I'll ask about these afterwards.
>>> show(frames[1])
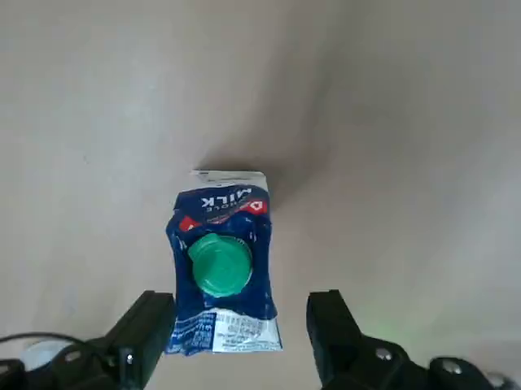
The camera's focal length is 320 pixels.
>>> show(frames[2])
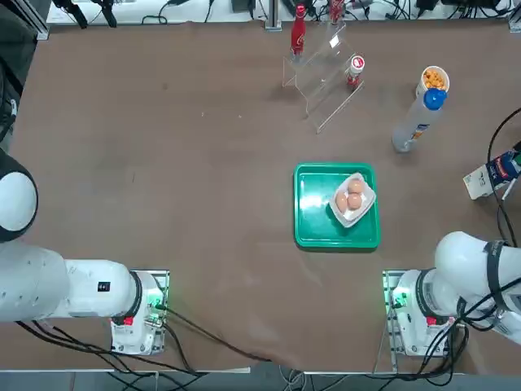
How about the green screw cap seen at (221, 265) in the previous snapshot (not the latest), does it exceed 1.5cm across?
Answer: Yes.
